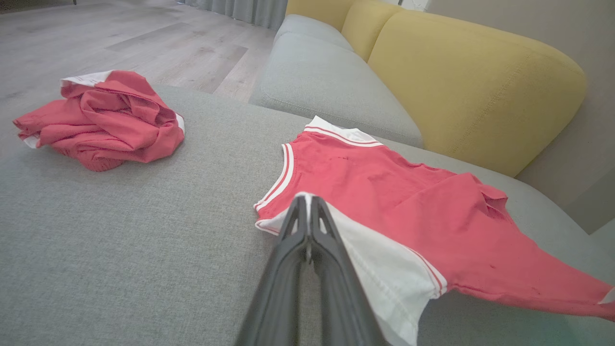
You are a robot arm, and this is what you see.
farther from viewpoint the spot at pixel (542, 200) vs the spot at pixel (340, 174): the spot at pixel (542, 200)
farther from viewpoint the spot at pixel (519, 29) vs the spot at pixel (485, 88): the spot at pixel (519, 29)
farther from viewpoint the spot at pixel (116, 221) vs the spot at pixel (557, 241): the spot at pixel (557, 241)
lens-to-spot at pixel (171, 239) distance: 22 centimeters
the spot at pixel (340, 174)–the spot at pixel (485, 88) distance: 59 centimeters
